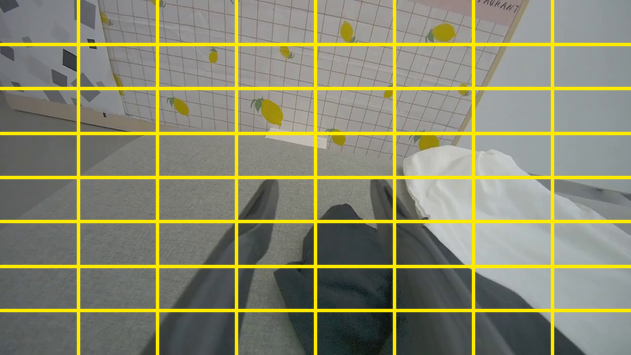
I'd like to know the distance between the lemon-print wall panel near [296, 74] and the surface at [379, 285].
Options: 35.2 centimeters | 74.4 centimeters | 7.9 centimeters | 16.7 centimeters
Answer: 74.4 centimeters
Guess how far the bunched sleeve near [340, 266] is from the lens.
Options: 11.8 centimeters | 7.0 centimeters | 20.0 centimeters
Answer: 20.0 centimeters
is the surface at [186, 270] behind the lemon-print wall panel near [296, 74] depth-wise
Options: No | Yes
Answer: No
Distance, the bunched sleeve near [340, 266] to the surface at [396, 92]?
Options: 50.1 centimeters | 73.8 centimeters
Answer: 73.8 centimeters
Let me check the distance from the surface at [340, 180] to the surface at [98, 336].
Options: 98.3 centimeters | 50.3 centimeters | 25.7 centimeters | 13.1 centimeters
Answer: 25.7 centimeters
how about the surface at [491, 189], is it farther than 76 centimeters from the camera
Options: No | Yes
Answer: No
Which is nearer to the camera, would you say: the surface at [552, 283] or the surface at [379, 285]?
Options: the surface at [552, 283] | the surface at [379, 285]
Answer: the surface at [379, 285]
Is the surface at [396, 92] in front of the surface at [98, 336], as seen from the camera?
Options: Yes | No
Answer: No
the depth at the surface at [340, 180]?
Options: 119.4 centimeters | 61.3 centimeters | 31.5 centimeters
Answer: 31.5 centimeters
